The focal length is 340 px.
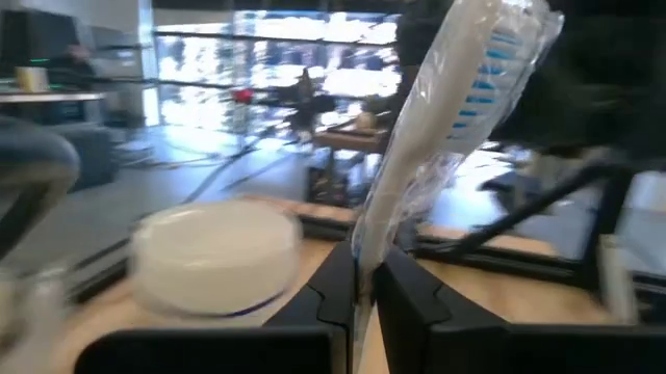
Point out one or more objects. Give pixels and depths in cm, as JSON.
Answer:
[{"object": "toothbrush", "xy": [458, 115], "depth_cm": 8.4}]

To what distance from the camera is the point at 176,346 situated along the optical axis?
0.035 m

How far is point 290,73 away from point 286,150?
3.244ft

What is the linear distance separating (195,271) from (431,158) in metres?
0.150

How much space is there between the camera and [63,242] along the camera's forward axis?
2302mm

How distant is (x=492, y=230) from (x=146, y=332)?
642mm

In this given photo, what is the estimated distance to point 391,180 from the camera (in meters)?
0.086

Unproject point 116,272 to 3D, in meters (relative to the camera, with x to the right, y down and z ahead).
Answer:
(-0.333, 0.125, 0.507)

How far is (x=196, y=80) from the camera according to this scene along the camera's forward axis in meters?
4.691

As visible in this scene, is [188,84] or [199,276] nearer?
[199,276]

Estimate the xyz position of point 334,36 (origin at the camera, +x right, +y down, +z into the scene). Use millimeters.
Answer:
(-7, -1886, 4122)

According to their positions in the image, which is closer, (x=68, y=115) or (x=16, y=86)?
(x=16, y=86)

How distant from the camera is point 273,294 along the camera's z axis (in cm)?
20.7

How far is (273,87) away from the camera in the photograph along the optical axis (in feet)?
14.464

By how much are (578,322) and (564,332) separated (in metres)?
0.594

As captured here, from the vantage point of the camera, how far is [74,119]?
10.671ft

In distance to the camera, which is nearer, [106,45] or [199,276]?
[199,276]

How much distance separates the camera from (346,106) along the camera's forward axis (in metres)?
4.161
